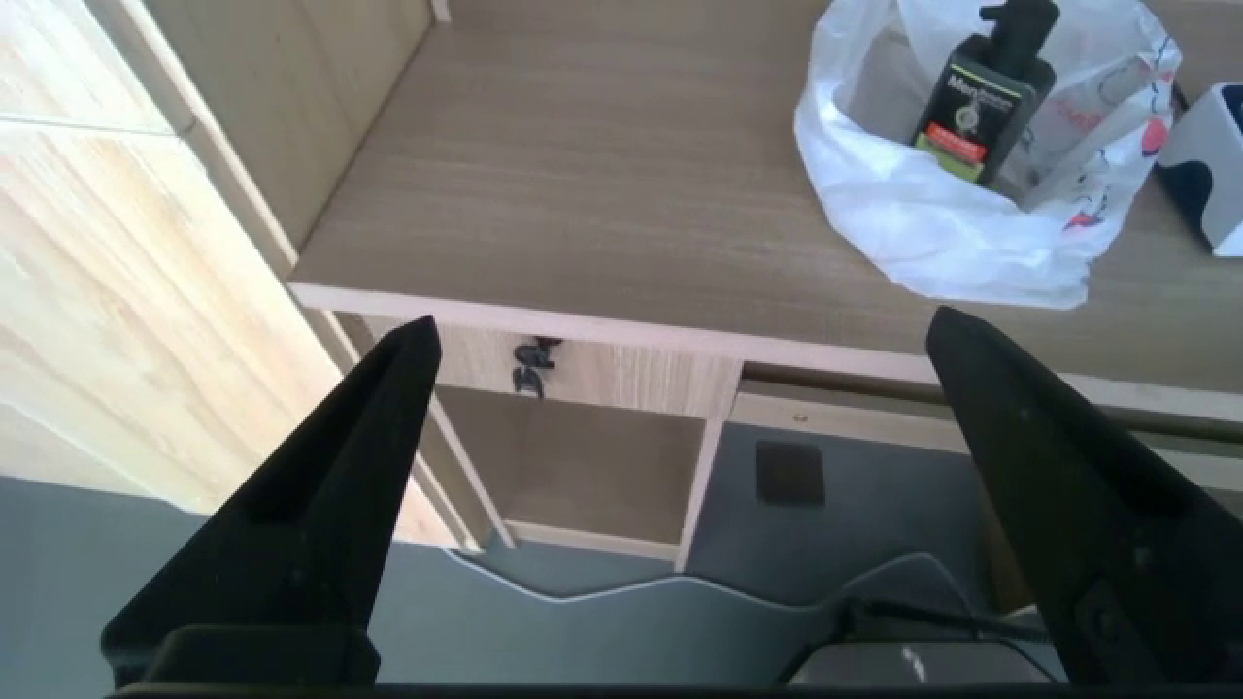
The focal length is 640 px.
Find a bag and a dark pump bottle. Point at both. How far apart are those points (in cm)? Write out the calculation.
Bag: at (974, 243), depth ≈ 38.3 cm
Dark pump bottle: at (995, 84), depth ≈ 41.0 cm
Difference in the image plane ≈ 11.3 cm
Depth difference = 41.0 - 38.3 = 2.7 cm
Total distance = sqrt(difference in the image plane^2 + depth difference^2) = sqrt(11.3^2 + 2.7^2) = 11.6 cm
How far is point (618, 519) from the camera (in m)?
0.957
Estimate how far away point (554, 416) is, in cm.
105.2
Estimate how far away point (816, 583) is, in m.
1.027
